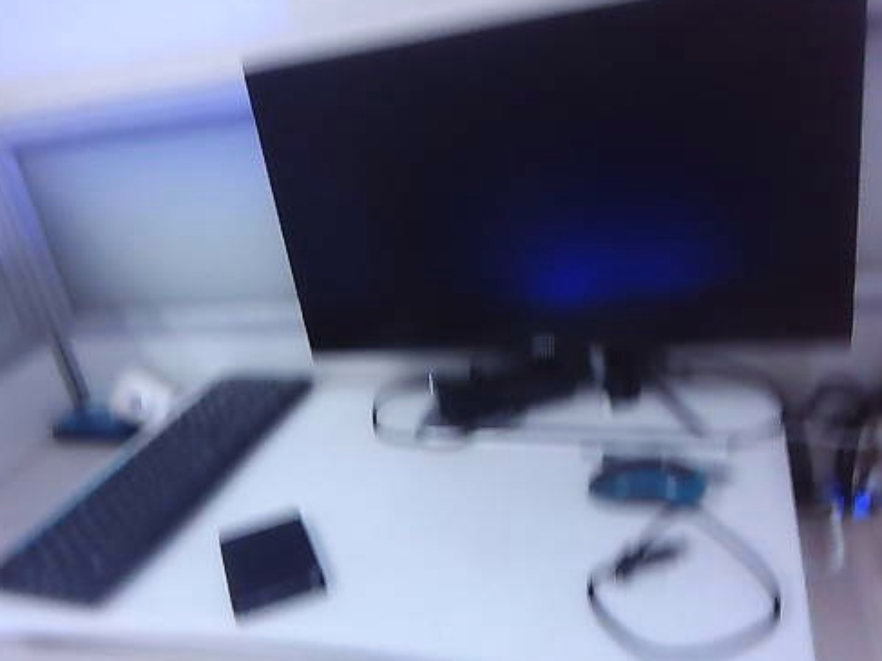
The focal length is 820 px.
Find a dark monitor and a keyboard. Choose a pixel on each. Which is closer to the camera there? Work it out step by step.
Dark monitor: pixel (622, 174), depth ≈ 72.9 cm
Keyboard: pixel (102, 536), depth ≈ 80.2 cm
Comparison: 72.9 < 80.2
Answer: dark monitor
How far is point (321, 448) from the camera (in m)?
0.93
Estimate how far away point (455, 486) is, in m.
0.80
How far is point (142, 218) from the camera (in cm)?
107.1
